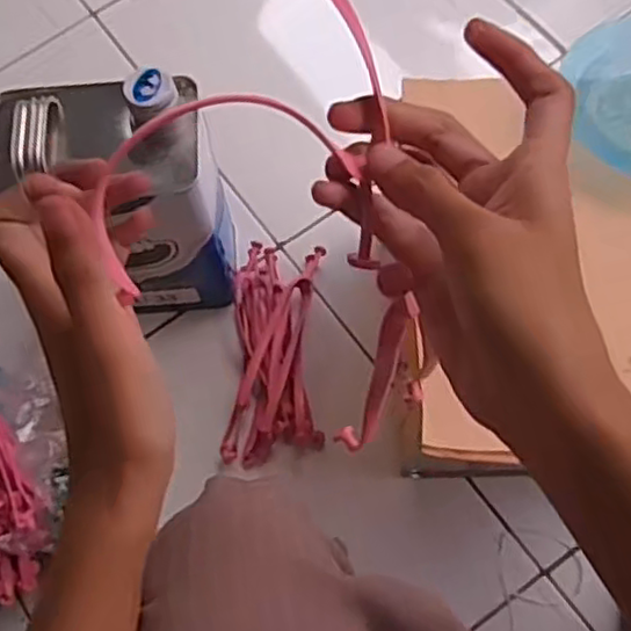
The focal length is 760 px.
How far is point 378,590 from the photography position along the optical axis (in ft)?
0.984

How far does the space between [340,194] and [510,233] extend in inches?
2.54

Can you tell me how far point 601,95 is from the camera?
548mm

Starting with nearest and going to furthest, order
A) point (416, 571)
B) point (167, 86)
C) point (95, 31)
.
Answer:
point (167, 86) < point (416, 571) < point (95, 31)

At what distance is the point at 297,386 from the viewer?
0.715 m

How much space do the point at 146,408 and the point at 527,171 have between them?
0.151 meters

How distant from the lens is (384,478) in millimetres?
696

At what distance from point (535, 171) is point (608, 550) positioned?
0.133 meters

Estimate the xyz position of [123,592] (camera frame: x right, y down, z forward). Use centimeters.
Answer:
(-7.0, 10.1, 27.2)

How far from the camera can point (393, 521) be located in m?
0.692

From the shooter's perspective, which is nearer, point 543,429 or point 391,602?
point 543,429

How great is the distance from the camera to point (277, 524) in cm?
30.2

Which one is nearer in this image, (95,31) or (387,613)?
(387,613)

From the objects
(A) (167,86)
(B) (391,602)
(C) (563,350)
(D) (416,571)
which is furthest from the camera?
(D) (416,571)

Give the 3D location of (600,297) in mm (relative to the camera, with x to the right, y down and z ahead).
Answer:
(179, -12, 493)

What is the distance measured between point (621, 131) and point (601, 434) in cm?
36.7

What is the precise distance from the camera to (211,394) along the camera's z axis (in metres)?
0.733

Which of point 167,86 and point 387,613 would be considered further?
point 167,86

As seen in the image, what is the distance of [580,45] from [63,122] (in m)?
0.392

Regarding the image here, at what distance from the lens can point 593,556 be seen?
0.909 feet

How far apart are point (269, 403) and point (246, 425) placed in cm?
3.0

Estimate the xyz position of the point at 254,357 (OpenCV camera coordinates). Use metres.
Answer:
(-0.059, 0.040, 0.721)

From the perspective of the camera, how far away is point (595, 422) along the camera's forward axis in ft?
0.786
